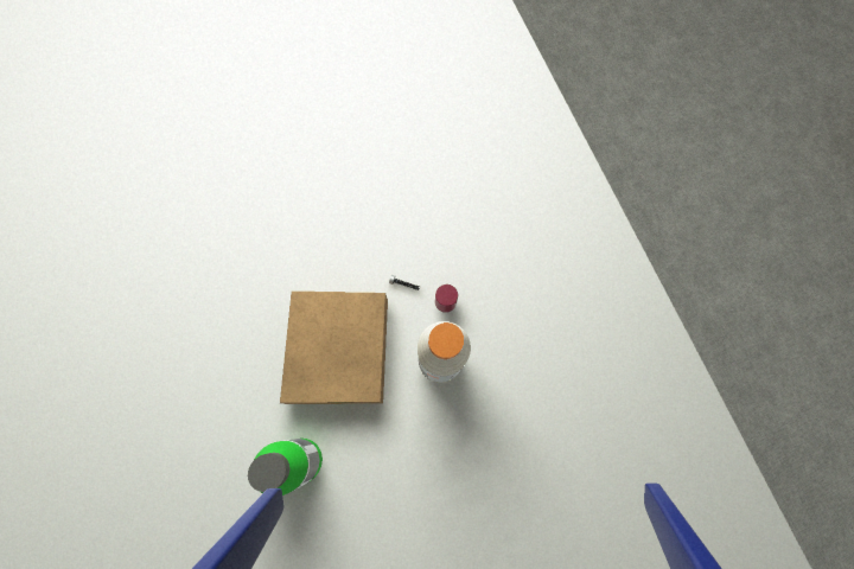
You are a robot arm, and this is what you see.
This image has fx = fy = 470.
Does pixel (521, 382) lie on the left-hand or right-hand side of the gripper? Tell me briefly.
Looks like right.

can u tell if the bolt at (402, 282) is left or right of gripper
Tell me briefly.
Left, no doubt.

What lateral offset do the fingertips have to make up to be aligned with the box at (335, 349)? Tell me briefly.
My estimate is 6.2 in left.

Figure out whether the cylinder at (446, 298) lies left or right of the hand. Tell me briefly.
For the cylinder at (446, 298), it's left.

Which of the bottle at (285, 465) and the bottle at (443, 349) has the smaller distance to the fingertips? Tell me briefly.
The nearer one: the bottle at (443, 349).

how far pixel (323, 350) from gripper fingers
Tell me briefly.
The fingertips are 15.7 in from pixel (323, 350).

